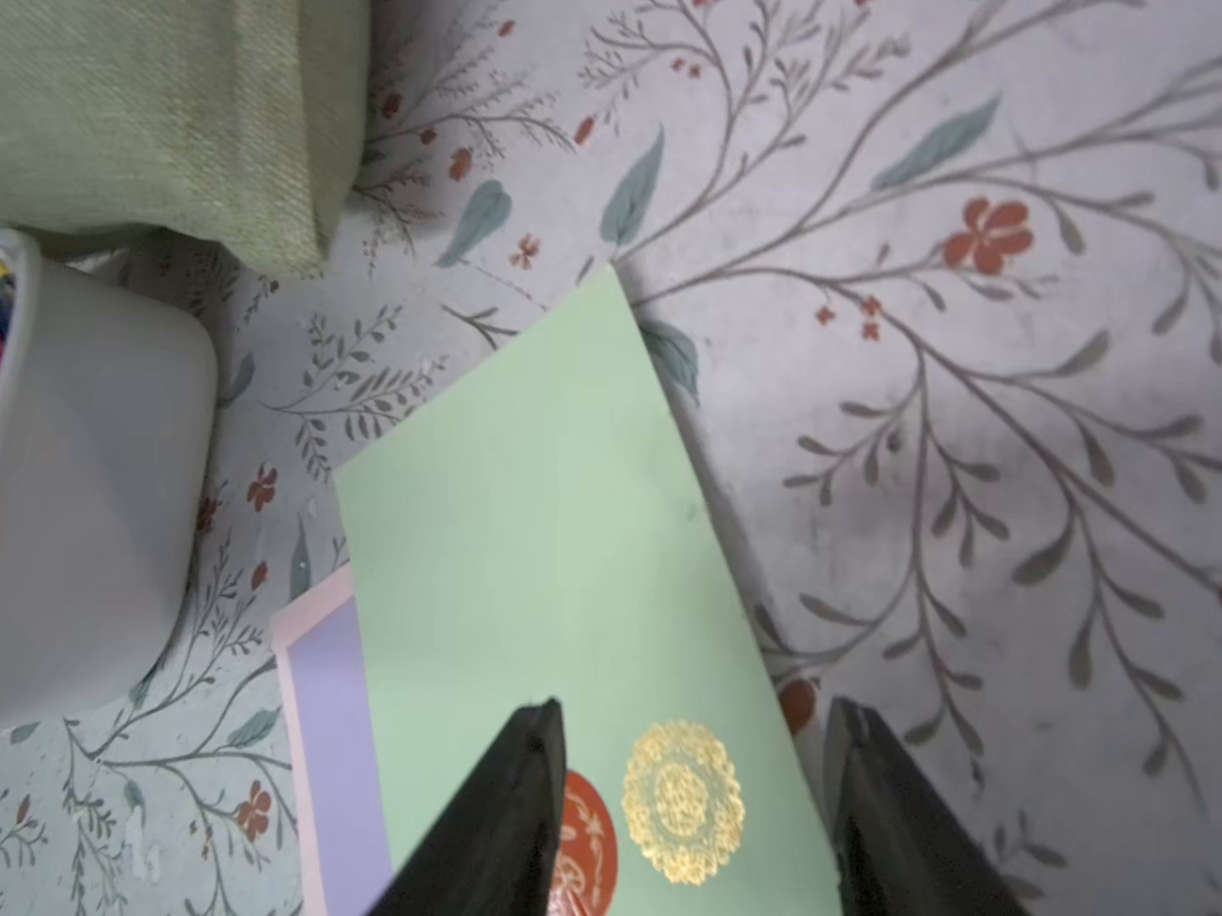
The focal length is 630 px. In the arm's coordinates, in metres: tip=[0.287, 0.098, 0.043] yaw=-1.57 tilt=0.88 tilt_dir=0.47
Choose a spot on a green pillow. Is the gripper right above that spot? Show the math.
Green pillow: pixel (82, 12)
Where the gripper would land: (781, 712)
Gap right in the image: about -0.143 m
Gap up in the image: about 0.147 m
Image right, in the arm's axes = (cos(yaw), sin(yaw)) = (cos(-1.57), sin(-1.57)) = (0.001, -1.000)
Image up, in the arm's axes = (-sin(yaw), cos(yaw)) = (1.000, 0.001)
Move = gap right * image right + gap up * image up = -0.143 * (0.001, -1.000) + 0.147 * (1.000, 0.001) = (0.147, 0.143) m
Goal = tip + move = (0.287, 0.098) + (0.147, 0.143) = (0.434, 0.241) m
Length of the move = sqrt(0.147^2 + 0.143^2) = 0.205 m
Lined up (within 0.02 m)? 0.205 >= 0.02, so no
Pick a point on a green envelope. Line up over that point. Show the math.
Green envelope: pixel (533, 545)
Where the gripper would land: (781, 712)
Gap right in the image: about -0.066 m
Gap up in the image: about 0.032 m
Image right, in the arm's axes = (cos(yaw), sin(yaw)) = (cos(-1.57), sin(-1.57)) = (0.001, -1.000)
Image up, in the arm's axes = (-sin(yaw), cos(yaw)) = (1.000, 0.001)
Move = gap right * image right + gap up * image up = -0.066 * (0.001, -1.000) + 0.032 * (1.000, 0.001) = (0.032, 0.066) m
Goal = tip + move = (0.287, 0.098) + (0.032, 0.066) = (0.319, 0.164) m
Length of the move = sqrt(0.032^2 + 0.066^2) = 0.073 m
Lined up already (within 0.02 m)? 0.073 >= 0.02, so no
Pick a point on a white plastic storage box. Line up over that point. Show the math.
White plastic storage box: pixel (63, 584)
Where the gripper would land: (781, 712)
Gap right in the image: about -0.226 m
Gap up in the image: about 0.021 m
Image right, in the arm's axes = (cos(yaw), sin(yaw)) = (cos(-1.57), sin(-1.57)) = (0.001, -1.000)
Image up, in the arm's axes = (-sin(yaw), cos(yaw)) = (1.000, 0.001)
Move = gap right * image right + gap up * image up = -0.226 * (0.001, -1.000) + 0.021 * (1.000, 0.001) = (0.021, 0.226) m
Goal = tip + move = (0.287, 0.098) + (0.021, 0.226) = (0.308, 0.324) m
Length of the move = sqrt(0.021^2 + 0.226^2) = 0.227 m
Lined up already (within 0.02 m)? 0.227 >= 0.02, so no
